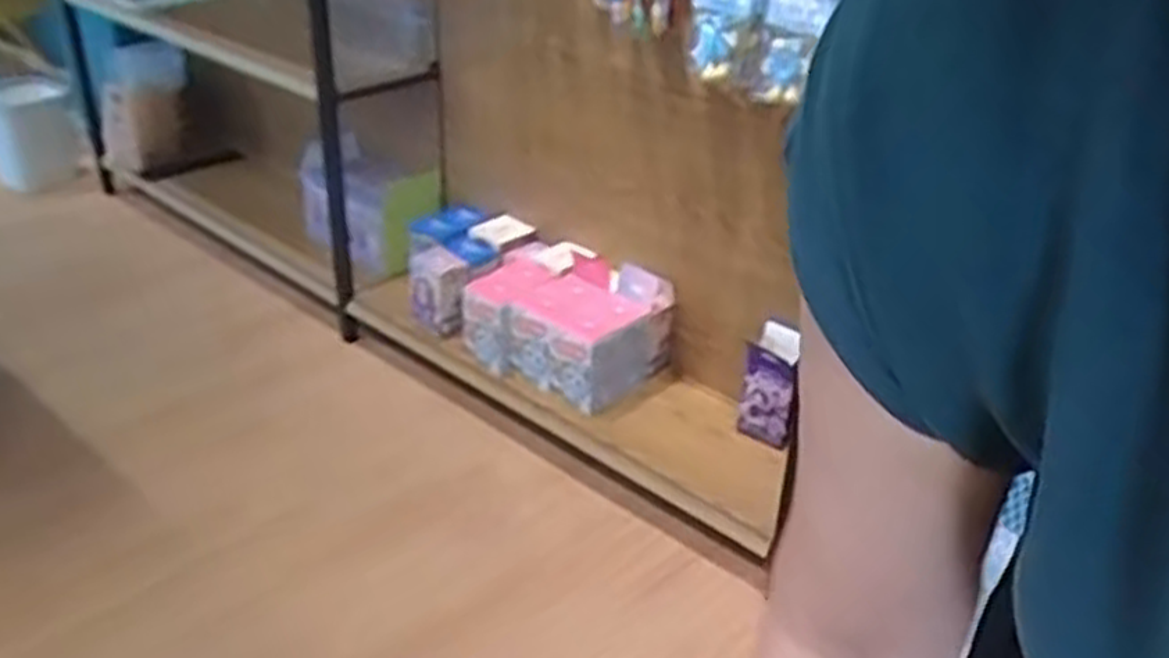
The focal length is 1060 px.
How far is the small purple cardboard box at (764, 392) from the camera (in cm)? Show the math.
Opposite edges: (777, 320), (761, 442)
Physical size ≈ 22.9 cm
Size in pixels = √((777 − 761)² + (442 − 320)²) = 123 px
Depth = focal length × physical size / size in pixels = 1060 × 22.9 / 123 = 197.3 cm
